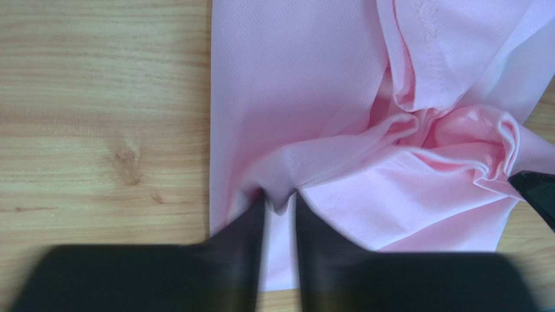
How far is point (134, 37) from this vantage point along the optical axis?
0.13 meters

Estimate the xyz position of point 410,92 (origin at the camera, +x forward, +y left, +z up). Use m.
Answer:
(0.163, -0.075, 0.039)

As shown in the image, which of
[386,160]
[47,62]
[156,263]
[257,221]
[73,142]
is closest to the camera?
[156,263]

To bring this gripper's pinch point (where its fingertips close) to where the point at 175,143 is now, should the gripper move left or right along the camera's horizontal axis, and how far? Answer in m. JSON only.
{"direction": "left", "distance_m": 0.062}

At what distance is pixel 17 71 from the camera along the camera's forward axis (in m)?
0.13

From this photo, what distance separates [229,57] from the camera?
0.15m

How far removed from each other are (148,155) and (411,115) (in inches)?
6.38

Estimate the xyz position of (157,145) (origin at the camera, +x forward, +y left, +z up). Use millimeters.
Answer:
(166, 73, 8)

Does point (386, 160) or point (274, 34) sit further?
point (386, 160)

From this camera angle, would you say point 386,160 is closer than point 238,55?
No

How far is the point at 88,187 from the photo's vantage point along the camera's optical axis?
168mm

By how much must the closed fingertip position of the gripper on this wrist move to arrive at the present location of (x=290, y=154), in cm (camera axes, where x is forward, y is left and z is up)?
(0.8, -0.6, 2.1)

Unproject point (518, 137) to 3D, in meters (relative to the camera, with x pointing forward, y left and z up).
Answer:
(0.185, -0.157, 0.014)

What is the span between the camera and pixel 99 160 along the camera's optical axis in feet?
0.53

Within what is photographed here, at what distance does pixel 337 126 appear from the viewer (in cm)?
17.5

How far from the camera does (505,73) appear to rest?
188 mm

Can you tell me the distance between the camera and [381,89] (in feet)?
0.55

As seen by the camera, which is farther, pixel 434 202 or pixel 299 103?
pixel 434 202

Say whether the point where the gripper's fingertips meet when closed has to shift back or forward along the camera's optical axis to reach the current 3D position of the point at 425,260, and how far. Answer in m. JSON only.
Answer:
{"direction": "back", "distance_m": 0.117}

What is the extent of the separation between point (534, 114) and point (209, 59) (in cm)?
26.4

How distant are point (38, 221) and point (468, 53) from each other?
27.0cm

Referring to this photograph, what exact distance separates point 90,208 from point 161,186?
0.150ft

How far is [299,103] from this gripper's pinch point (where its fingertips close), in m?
0.06

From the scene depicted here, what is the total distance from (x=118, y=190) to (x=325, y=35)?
15.4 centimetres

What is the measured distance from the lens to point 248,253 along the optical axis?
81mm

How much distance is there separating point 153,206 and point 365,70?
159mm

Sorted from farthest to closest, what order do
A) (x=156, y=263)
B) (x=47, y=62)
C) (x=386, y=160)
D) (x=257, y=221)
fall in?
(x=386, y=160) > (x=47, y=62) > (x=257, y=221) > (x=156, y=263)
